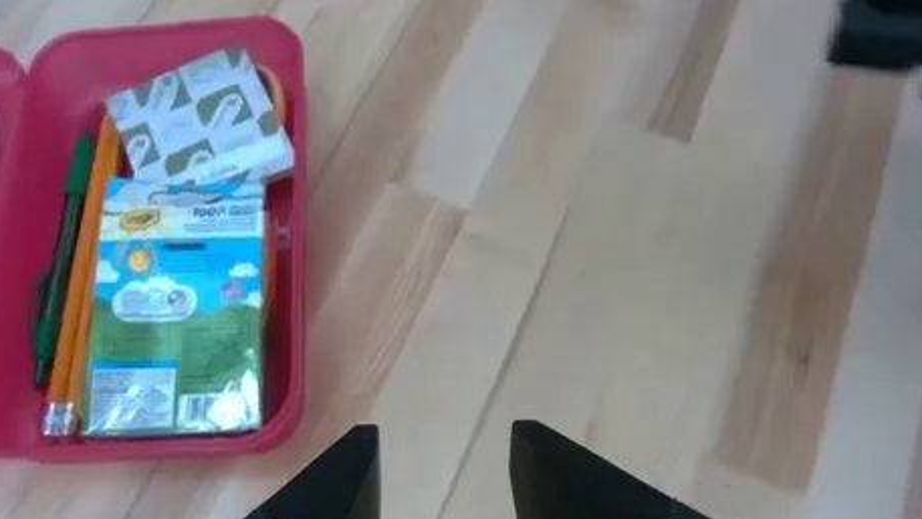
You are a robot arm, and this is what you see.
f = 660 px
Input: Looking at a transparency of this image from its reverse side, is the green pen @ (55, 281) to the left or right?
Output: right
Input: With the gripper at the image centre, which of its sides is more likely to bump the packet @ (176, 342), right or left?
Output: left
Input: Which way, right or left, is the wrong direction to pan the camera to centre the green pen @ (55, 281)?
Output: right
